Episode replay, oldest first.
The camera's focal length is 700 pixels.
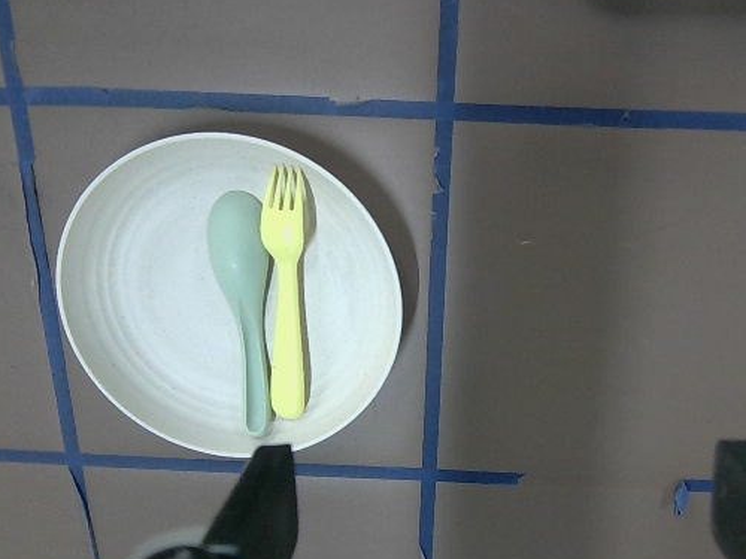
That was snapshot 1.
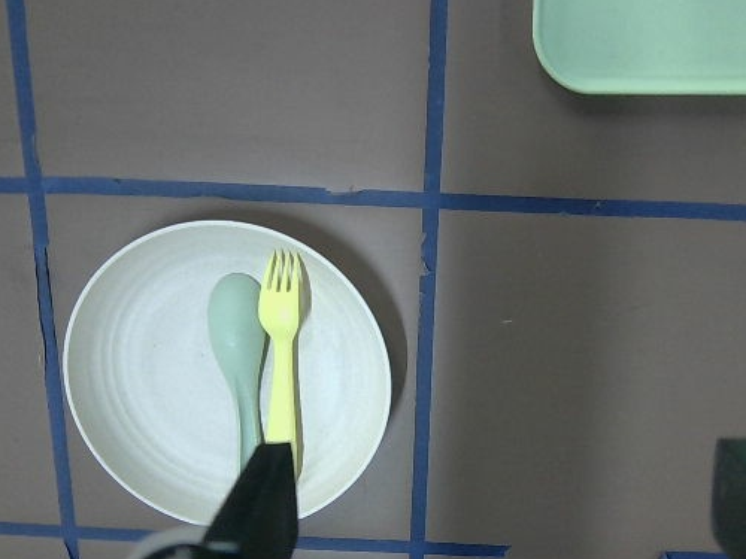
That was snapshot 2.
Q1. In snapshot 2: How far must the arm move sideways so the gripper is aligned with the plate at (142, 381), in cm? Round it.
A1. 21 cm to the left

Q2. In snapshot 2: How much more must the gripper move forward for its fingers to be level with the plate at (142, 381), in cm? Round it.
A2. approx. 27 cm

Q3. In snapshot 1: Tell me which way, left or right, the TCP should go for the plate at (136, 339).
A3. left

